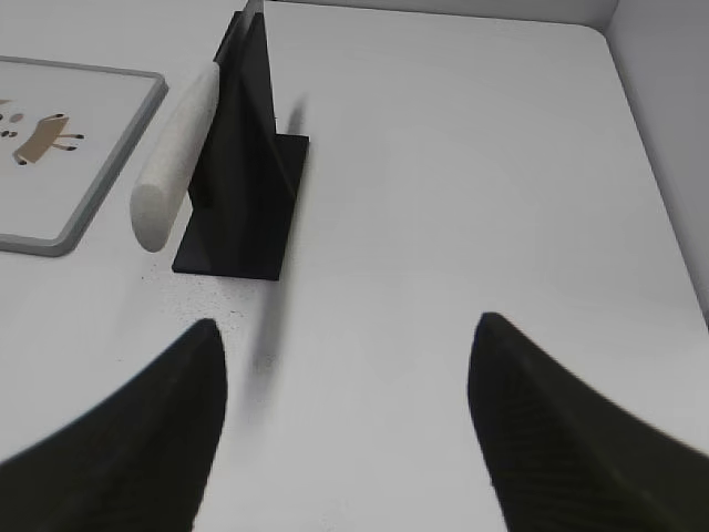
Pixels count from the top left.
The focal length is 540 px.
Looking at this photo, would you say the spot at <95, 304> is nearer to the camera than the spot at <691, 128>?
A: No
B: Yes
B
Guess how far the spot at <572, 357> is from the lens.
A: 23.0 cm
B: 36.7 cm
B
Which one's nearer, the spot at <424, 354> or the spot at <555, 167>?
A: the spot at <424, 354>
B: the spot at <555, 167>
A
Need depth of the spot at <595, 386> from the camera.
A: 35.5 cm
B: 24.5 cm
A
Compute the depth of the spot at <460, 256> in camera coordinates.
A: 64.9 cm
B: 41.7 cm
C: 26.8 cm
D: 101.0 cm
B
